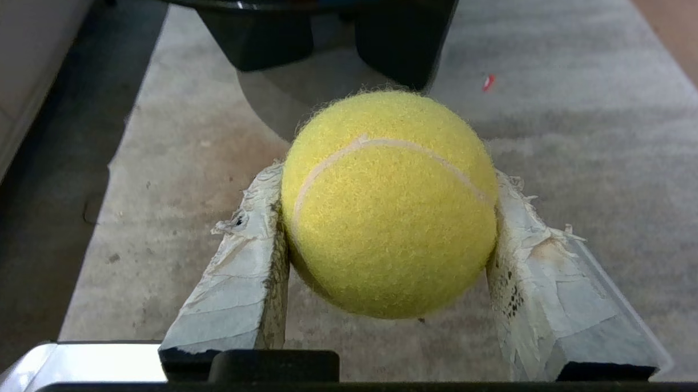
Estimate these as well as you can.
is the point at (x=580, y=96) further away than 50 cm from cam Yes
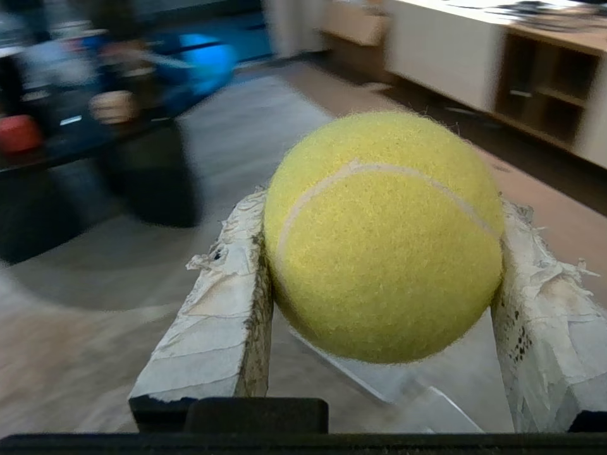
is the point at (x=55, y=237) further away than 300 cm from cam No
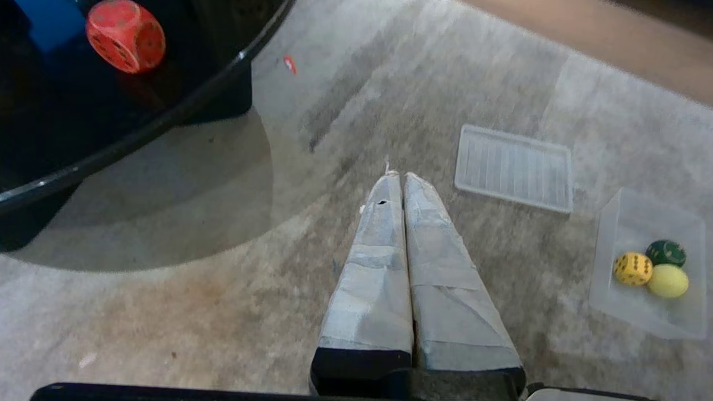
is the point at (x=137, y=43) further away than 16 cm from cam Yes
